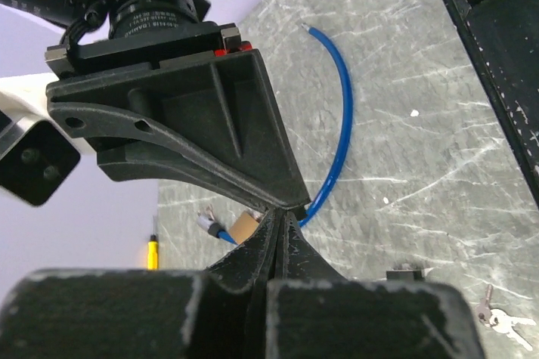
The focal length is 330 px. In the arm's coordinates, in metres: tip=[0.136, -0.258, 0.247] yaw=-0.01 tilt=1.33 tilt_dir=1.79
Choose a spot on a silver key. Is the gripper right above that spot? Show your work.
Silver key: at (503, 321)
Going straight down, the gripper lands at: (460, 261)
Offset right in the picture ≈ 0.027 m
Offset up in the picture ≈ -0.051 m
Picture right, in the arm's axes = (cos(yaw), sin(yaw)) = (cos(-0.01), sin(-0.01)) = (1.000, -0.010)
Picture up, in the arm's axes = (-sin(yaw), cos(yaw)) = (0.010, 1.000)
Move = offset right × picture right + offset up × picture up = 0.027 × (1.000, -0.010) + (-0.051) × (0.010, 1.000) = (0.026, -0.051) m
Target = tip + move = (0.136, -0.258) + (0.026, -0.051) = (0.162, -0.309) m
Distance to move = √(0.026² + (-0.051)²) = 0.057 m
Lined up (within 0.02 m)? 0.057 ≥ 0.02, so no
